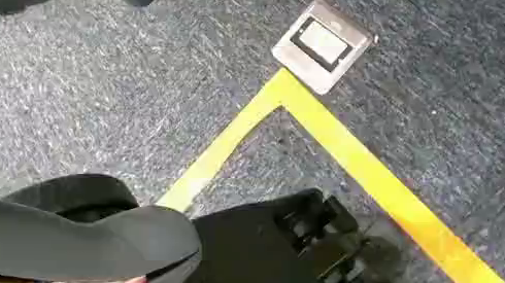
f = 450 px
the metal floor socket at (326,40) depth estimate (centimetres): 61.2
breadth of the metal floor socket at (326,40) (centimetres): 9.9
